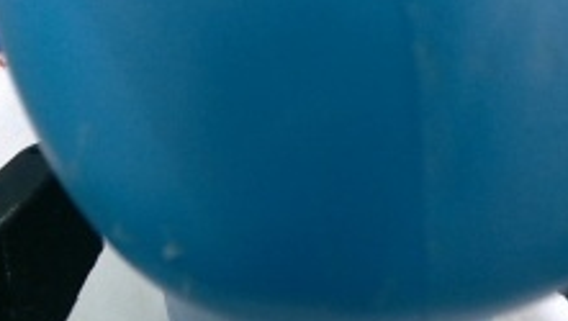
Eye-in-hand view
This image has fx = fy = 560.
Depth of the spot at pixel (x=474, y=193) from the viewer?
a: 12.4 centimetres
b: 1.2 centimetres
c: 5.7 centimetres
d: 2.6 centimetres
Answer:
c
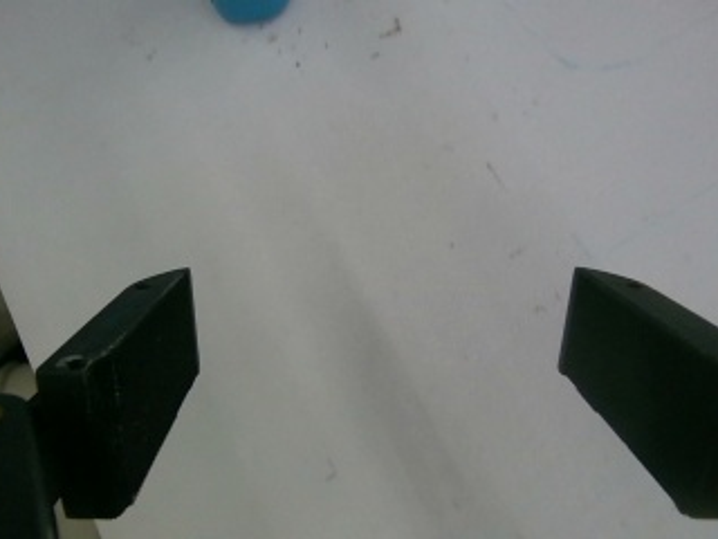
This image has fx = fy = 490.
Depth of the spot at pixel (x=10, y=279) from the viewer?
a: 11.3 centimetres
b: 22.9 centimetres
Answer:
b
